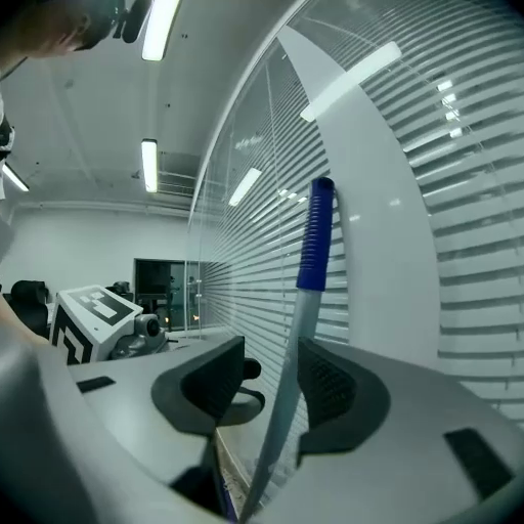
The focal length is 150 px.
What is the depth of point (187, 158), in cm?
261.1
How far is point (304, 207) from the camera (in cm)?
25.4
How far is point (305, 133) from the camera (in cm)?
24.1
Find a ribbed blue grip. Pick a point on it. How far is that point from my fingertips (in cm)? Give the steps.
Where the fingertips would meet: at (257, 332), depth: about 10.7 cm
Ribbed blue grip: at (315, 254), depth: about 14.1 cm
Ahead = object depth - fingertip depth = 14.1 - 10.7 = 3.4 cm
Right of the fingertips: about 5.3 cm
Down from the fingertips: about -5.9 cm
Straight-line distance = sqrt(ahead^2 + right^2 + down^2) = sqrt(3.4^2 + 5.3^2 + (-5.9)^2) = 8.6 cm
